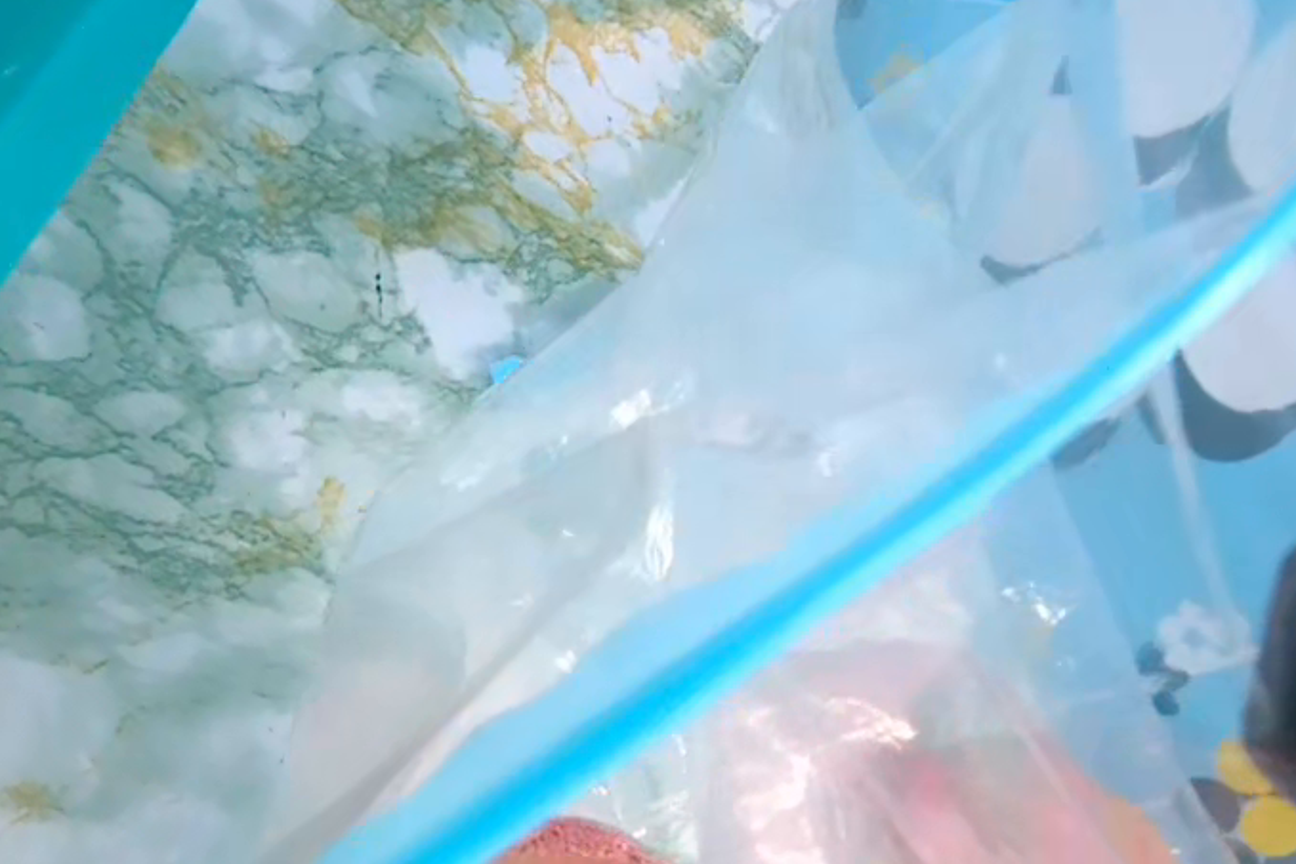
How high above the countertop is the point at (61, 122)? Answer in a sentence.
The point at (61, 122) is 10.4 cm above the countertop.

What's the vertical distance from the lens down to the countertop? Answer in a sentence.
The camera is 27.4 cm above the countertop.

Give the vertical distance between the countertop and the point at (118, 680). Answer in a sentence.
The point at (118, 680) is 0.0 cm above the countertop.

